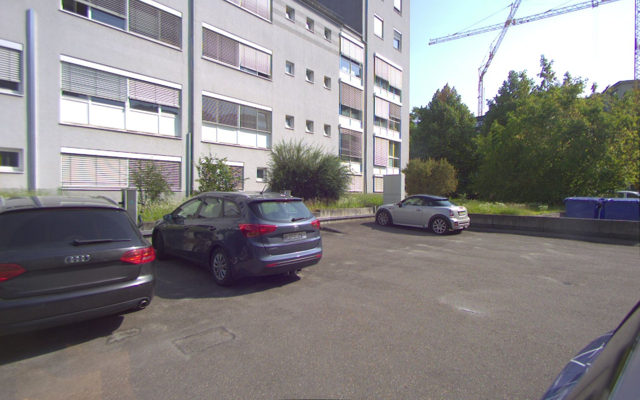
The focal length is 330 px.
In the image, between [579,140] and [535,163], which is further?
[535,163]

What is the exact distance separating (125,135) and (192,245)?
9183mm

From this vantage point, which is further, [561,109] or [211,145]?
[561,109]

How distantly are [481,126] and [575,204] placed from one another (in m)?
24.6

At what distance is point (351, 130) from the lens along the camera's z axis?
23.8 metres

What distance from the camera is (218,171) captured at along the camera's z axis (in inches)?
534

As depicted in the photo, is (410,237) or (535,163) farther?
(535,163)

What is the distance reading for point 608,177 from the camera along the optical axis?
691 inches

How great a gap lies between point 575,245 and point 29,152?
1691 cm

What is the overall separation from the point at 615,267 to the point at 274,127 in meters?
15.3

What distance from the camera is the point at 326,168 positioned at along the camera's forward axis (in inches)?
564

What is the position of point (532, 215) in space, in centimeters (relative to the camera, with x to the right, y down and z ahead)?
(778, 68, 1190)

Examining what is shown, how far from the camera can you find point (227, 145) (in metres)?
16.3

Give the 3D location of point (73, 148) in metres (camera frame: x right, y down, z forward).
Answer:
(-8.55, -1.63, 11.69)

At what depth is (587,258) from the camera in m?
7.51

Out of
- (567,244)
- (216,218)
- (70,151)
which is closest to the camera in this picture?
(216,218)

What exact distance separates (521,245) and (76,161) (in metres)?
14.8

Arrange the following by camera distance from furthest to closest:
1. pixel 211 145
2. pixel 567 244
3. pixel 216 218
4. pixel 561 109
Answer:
pixel 561 109, pixel 211 145, pixel 567 244, pixel 216 218

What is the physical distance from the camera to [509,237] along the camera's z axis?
35.9 ft

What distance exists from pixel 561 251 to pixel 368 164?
688 inches

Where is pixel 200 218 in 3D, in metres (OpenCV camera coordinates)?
(-2.10, 0.39, 6.02)

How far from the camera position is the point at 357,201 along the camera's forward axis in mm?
16039

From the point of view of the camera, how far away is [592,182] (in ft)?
63.1
